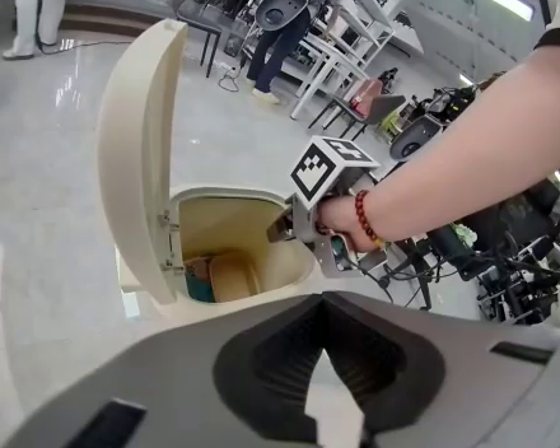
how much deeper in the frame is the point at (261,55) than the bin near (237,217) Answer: 103.6 cm
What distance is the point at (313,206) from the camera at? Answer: 20.6 cm
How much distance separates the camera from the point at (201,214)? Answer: 35.9 cm
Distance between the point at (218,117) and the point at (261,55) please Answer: 103.8 cm
